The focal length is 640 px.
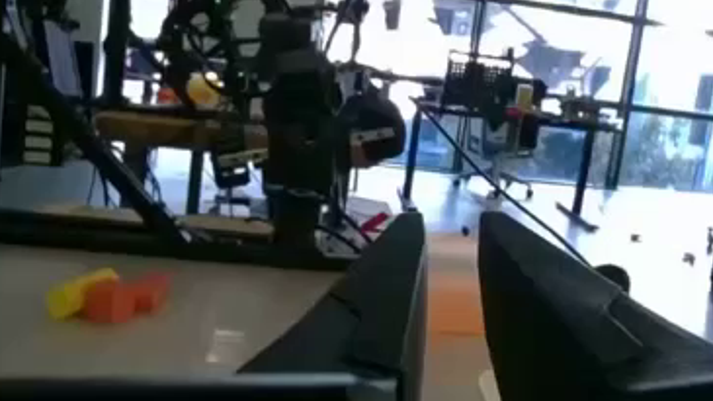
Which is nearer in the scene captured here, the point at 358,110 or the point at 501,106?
the point at 358,110

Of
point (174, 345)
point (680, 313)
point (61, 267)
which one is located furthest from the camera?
point (680, 313)

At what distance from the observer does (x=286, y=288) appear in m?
0.712

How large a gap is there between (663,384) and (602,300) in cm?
2.0

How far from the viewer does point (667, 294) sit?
10.266 ft

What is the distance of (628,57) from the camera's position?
4535 mm

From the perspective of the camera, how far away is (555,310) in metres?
0.072

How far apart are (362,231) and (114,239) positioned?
11.33 inches

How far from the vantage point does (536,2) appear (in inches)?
175.35

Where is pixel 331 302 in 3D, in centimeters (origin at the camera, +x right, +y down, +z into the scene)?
(-0.3, 1.2, 7.6)

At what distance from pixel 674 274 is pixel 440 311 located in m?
3.291

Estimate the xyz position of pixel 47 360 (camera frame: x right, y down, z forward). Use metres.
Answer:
(-0.235, 0.121, 0.519)

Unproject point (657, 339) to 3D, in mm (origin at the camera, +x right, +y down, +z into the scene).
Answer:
(31, 14, 65)

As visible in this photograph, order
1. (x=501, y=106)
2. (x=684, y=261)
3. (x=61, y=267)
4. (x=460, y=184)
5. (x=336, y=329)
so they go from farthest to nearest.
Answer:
(x=460, y=184) > (x=501, y=106) > (x=684, y=261) > (x=61, y=267) > (x=336, y=329)

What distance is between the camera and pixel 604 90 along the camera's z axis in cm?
458.4

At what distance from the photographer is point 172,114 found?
1815 mm

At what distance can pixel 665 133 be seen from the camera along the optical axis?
4.628 meters

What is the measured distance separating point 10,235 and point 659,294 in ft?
10.055

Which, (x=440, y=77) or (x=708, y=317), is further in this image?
(x=440, y=77)

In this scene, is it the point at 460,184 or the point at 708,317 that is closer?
the point at 708,317

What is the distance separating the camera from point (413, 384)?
0.234 ft

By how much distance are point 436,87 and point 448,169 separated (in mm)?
829

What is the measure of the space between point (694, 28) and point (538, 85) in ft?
4.753
